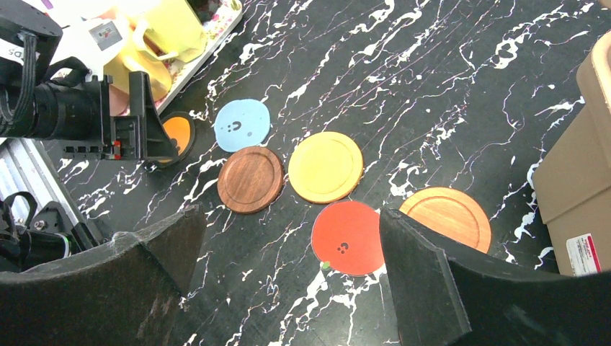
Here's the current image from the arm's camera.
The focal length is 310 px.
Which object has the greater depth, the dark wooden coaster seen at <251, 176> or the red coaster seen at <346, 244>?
the dark wooden coaster
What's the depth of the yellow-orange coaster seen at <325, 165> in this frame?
around 369 mm
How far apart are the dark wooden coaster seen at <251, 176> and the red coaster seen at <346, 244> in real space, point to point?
around 147 mm
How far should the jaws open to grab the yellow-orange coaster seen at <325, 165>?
around 89 mm
